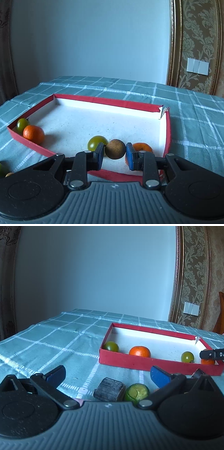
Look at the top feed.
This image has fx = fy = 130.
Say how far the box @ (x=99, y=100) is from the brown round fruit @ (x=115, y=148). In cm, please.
20.8
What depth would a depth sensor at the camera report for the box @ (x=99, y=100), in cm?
33.1
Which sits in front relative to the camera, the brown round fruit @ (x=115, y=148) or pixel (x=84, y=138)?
brown round fruit @ (x=115, y=148)
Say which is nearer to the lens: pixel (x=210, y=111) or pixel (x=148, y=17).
pixel (x=210, y=111)
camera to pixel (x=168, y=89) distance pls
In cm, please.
50.1
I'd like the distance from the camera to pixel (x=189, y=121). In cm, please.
29.4
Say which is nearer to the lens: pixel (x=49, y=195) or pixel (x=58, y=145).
pixel (x=49, y=195)
